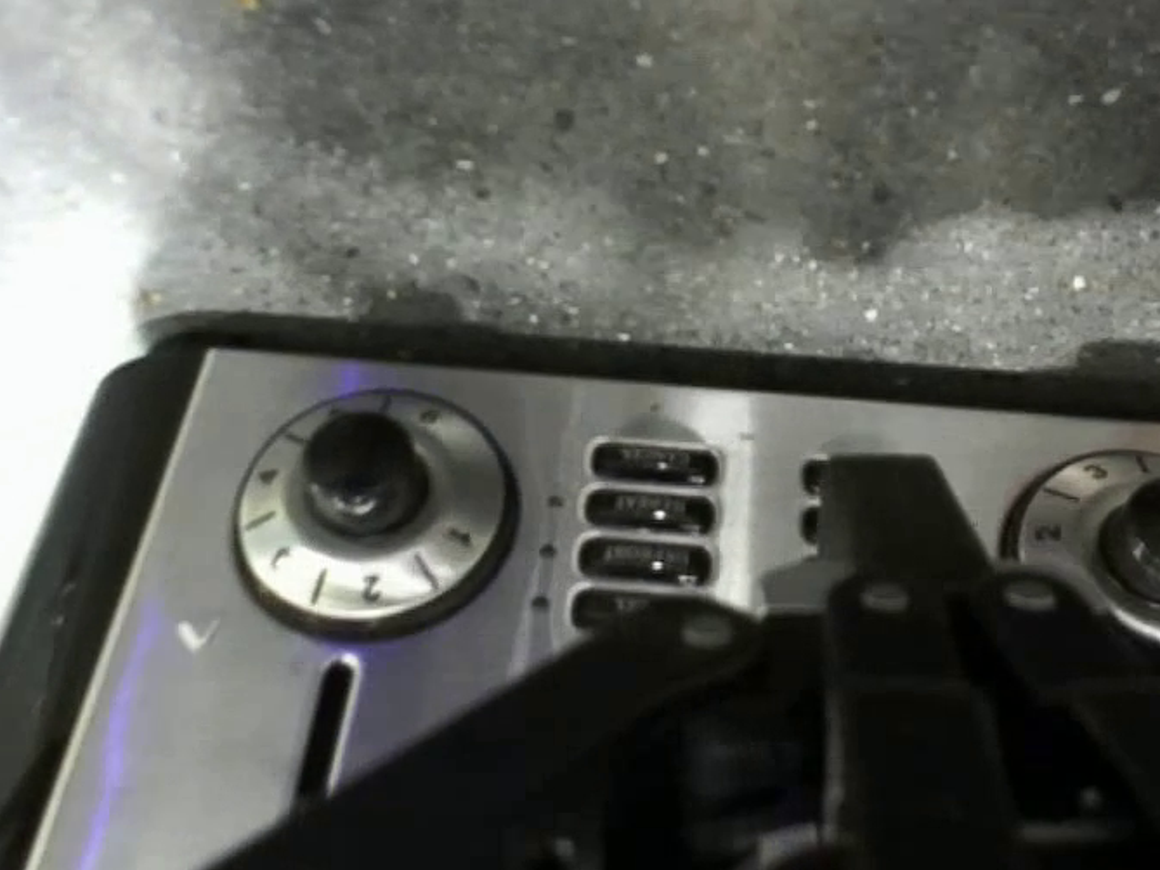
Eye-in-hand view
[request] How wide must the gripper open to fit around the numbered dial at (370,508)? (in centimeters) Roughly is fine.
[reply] approximately 5 centimeters
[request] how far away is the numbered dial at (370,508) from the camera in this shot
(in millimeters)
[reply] approximately 219 millimeters
